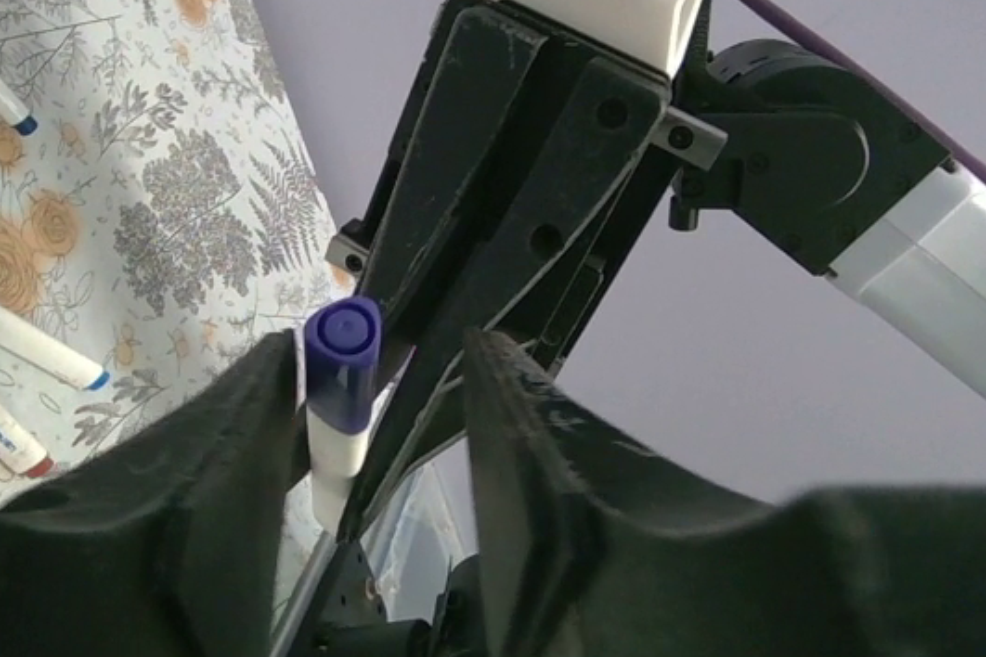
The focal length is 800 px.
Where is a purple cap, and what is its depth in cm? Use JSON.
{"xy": [344, 327], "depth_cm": 12.5}
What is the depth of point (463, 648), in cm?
38.0
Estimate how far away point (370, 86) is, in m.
0.660
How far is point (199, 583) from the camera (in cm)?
7.0
